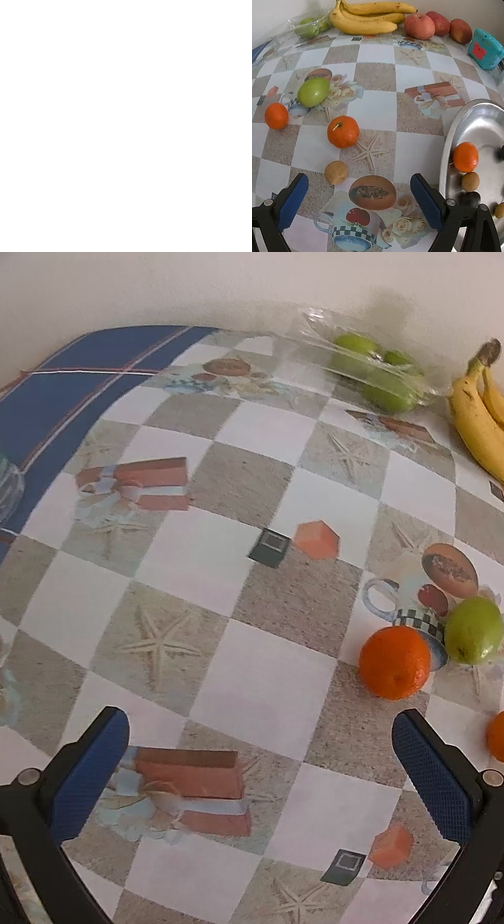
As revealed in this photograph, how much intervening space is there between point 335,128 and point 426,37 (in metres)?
0.285

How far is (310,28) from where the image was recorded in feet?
0.788

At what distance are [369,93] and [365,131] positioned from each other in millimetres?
59

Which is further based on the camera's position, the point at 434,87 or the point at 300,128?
the point at 434,87

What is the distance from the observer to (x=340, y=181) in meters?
0.129

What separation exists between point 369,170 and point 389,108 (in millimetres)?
85

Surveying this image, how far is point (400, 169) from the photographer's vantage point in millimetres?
149

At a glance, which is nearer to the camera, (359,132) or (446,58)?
(359,132)

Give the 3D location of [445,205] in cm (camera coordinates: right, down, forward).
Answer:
(4.5, 4.8, 6.6)

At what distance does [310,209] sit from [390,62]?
0.832ft

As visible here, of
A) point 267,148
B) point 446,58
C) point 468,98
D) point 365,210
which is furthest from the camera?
point 446,58

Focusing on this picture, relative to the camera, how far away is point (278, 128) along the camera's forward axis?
15.4 cm

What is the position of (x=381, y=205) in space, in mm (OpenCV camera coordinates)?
(6, 88, 130)

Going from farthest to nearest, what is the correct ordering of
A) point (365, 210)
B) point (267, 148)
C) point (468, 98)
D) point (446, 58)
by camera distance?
point (446, 58) → point (468, 98) → point (267, 148) → point (365, 210)

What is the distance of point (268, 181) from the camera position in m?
0.132

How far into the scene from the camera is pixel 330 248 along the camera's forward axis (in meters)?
0.102

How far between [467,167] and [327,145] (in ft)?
0.572

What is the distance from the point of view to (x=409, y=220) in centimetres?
12.3

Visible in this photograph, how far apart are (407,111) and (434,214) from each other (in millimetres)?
135

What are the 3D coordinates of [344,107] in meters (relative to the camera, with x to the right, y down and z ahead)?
(-0.046, -0.027, 0.182)

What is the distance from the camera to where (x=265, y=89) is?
20.4cm

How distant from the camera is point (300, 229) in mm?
109

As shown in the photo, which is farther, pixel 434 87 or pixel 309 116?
pixel 434 87
